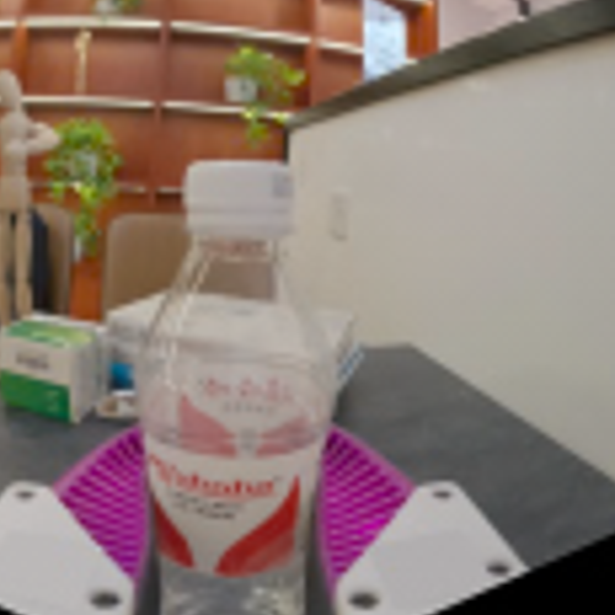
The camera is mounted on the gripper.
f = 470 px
(1) How much distance separates the camera from the surface at column 254, row 131 in metres?
Solution: 2.17 m.
(2) From the camera, how far is the white partition wall at column 590, row 227 in metres?
Solution: 0.37 m.
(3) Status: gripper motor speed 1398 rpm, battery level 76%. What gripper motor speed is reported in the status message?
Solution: 1398 rpm
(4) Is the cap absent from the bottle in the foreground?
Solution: No, the cap is fitted on the bottle.
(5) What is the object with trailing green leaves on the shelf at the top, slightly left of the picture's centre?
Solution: It is a potted plant.
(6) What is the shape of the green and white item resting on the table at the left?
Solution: It is a rectangular box shape.
